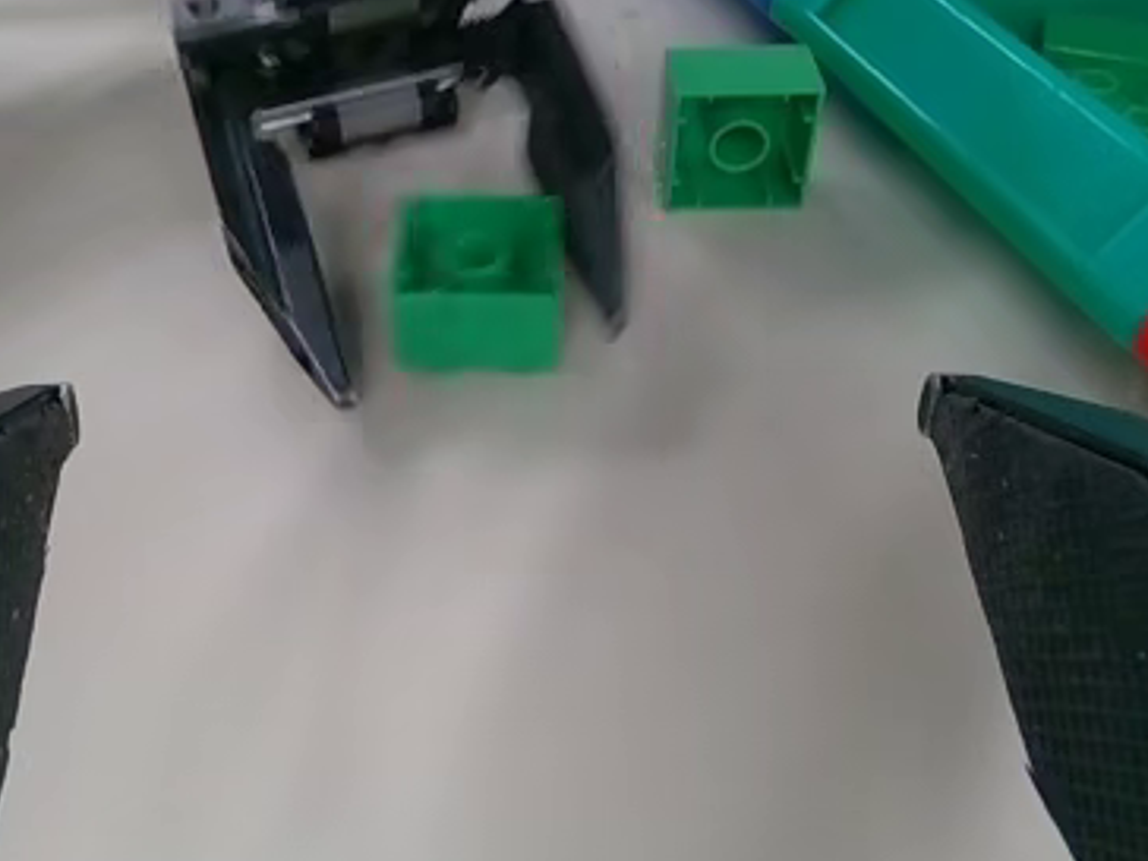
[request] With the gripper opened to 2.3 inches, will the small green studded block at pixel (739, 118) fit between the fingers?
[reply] yes
